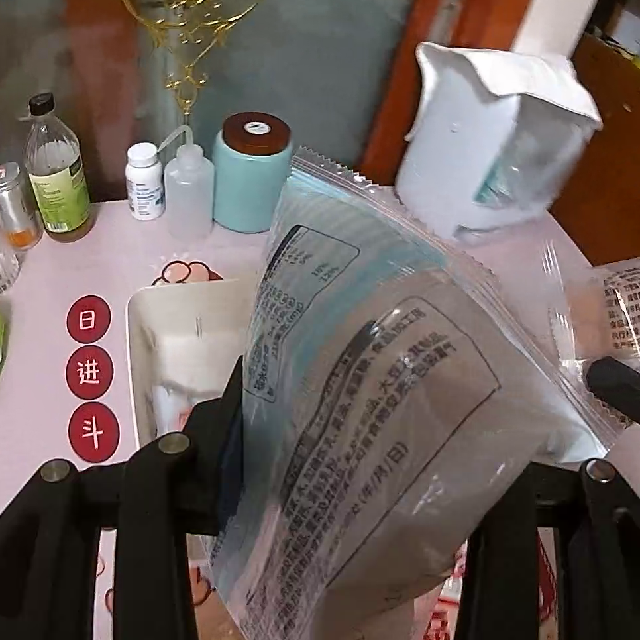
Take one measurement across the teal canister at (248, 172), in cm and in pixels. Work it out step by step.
Actual size ≈ 15.7 cm
Edge pixels: (237, 231), (260, 112)
Size in the image = √((260 - 237)² + (231 - 112)²) = 121 px
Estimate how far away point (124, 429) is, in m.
0.338
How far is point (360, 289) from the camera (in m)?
0.082
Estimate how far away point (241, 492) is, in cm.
8.5
